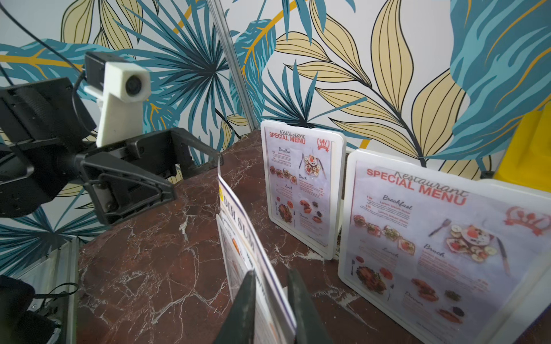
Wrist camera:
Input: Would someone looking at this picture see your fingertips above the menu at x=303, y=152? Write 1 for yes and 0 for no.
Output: 0.
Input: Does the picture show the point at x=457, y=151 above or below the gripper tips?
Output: Above.
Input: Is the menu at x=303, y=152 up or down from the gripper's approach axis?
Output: Down.
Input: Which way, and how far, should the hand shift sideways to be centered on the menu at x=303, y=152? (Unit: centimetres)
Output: 5.0 cm right.
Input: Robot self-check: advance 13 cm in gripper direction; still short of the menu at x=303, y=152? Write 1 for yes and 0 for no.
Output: 1
